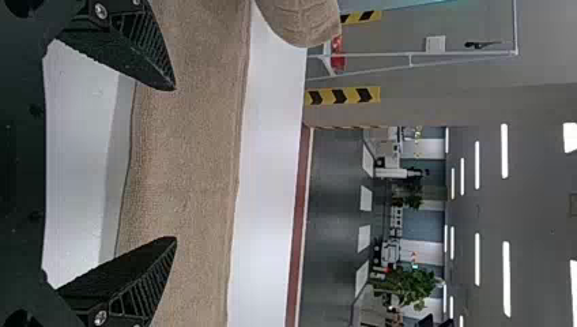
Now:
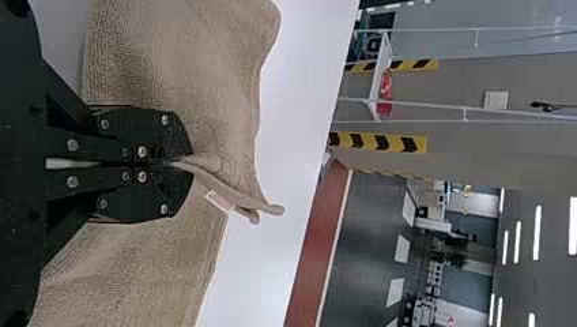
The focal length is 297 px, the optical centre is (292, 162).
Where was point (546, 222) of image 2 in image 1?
[484, 154]
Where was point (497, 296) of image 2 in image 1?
[449, 226]
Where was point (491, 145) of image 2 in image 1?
[435, 85]
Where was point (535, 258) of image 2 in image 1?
[477, 187]
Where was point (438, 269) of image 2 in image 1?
[399, 212]
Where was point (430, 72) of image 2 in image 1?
[375, 23]
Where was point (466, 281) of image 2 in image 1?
[423, 219]
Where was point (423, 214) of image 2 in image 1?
[381, 164]
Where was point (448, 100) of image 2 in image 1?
[394, 48]
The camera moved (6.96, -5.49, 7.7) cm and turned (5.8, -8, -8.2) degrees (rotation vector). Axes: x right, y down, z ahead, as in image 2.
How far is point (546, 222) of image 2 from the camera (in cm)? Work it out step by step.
Same point in image 1: (484, 154)
Lens distortion: small
With the camera's turn undone = (484, 154) rotated by (-5.8, 8, 8.2) degrees = (548, 219)
Parallax in y = 219 − 222 = -3 px, too small to triangulate
Depth by eye ≈ 620.8 cm
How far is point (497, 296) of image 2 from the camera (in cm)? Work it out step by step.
Same point in image 1: (449, 226)
Lens distortion: small
With the camera's turn undone = (449, 226) rotated by (-5.8, 8, 8.2) degrees = (498, 294)
Parallax in y = 294 − 296 = -2 px, too small to triangulate
Depth by eye ≈ 989.4 cm
